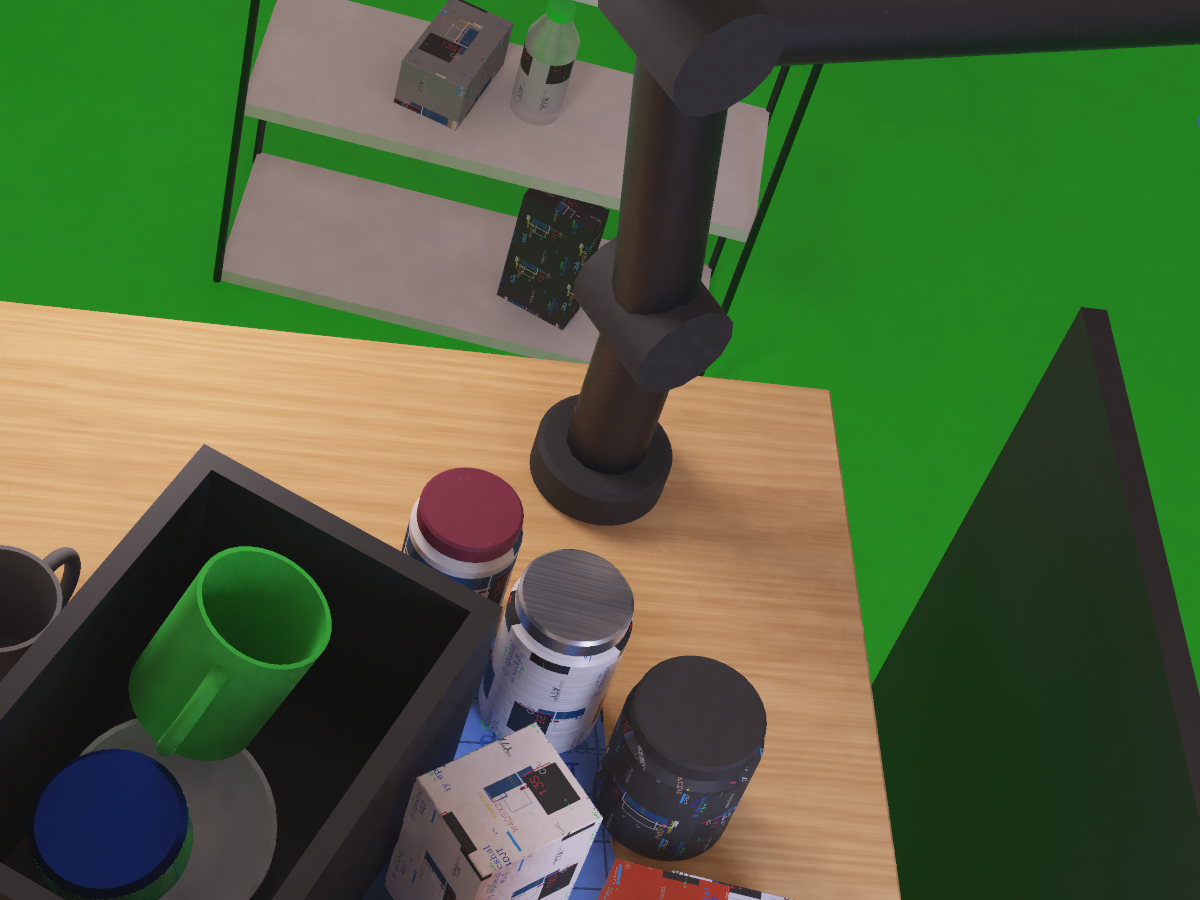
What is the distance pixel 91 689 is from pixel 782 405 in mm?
588

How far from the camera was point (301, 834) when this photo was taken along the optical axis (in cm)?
143.4

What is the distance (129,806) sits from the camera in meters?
1.28

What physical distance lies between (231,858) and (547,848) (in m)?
0.18

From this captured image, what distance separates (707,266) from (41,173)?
0.80 metres

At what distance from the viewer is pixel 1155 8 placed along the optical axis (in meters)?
1.43

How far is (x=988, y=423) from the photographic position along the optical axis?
2.88 m

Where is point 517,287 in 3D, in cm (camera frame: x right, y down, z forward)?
(-9.6, -18.9, 278.3)

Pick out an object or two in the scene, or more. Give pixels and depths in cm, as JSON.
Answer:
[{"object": "can", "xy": [111, 828], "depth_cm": 127.3}, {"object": "mug", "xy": [214, 679], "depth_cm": 127.0}]

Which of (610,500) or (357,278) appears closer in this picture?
(610,500)

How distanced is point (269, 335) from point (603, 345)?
26.9cm

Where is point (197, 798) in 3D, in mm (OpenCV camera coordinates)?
(-232, 200, 1375)

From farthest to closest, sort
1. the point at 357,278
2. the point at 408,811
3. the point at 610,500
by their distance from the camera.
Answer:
the point at 357,278, the point at 610,500, the point at 408,811

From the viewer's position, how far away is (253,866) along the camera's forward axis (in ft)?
4.44

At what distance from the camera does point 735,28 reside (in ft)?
4.17

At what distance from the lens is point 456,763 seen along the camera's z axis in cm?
134.4

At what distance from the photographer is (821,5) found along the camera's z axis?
1.32m

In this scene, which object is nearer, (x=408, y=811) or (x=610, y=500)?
(x=408, y=811)
